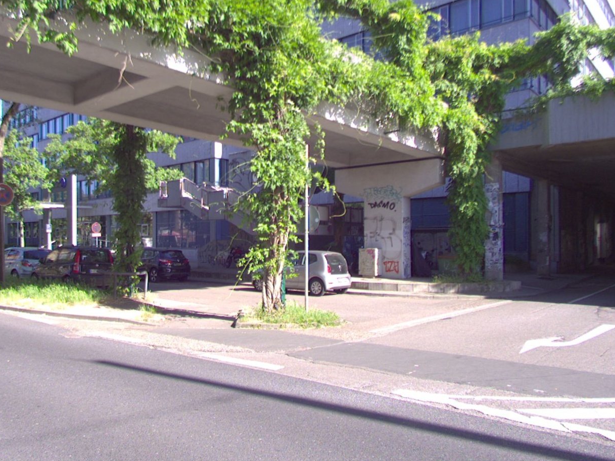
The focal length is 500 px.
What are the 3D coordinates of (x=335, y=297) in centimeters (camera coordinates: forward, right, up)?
(1681, 86, -214)

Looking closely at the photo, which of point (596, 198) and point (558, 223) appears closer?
point (558, 223)

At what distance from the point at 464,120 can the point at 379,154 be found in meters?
3.48

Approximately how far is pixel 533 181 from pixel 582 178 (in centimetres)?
265

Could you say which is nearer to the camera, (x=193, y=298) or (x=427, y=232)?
(x=193, y=298)

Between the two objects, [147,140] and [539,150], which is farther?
[539,150]

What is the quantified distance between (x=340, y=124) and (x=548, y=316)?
6.79 meters

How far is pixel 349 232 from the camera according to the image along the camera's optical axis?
77.9 feet

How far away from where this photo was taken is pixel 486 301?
16498mm

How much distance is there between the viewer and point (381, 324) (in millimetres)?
10655

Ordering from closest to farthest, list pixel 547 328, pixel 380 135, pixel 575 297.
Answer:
pixel 547 328 → pixel 380 135 → pixel 575 297

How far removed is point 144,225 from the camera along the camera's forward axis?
44.2ft

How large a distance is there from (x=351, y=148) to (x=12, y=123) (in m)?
12.2

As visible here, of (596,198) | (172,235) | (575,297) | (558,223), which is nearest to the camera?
(575,297)

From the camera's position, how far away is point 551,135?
17847 millimetres

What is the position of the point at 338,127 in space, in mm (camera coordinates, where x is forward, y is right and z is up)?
(14041, 810, 2713)

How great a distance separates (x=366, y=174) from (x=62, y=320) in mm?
13431

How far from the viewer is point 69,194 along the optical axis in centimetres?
4516

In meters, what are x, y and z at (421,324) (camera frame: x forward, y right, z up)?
(11.01, 2.33, -1.92)

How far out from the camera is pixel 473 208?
18260 millimetres

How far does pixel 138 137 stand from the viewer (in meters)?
13.6

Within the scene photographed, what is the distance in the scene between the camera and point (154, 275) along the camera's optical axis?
69.9ft

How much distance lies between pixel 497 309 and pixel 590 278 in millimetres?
15886
